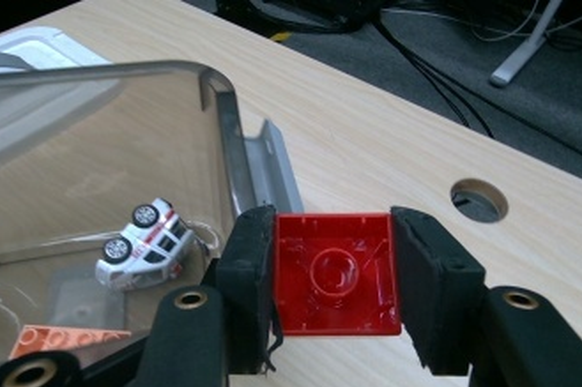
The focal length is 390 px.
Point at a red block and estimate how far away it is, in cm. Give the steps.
Pixel: (335, 273)
Edge pixels: (336, 214), (336, 334)
Size in pixels = 334 − 214 = 120 px
Real size ≈ 3.1 cm
Depth = focal length × real size / size in pixels = 390 × 3.1 / 120 = 10.1 cm
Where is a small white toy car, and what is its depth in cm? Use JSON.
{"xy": [144, 244], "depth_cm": 23.9}
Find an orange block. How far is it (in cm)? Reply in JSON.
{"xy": [71, 340], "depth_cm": 22.2}
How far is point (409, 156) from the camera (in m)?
0.360
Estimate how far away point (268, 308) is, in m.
0.084
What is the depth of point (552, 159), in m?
1.266
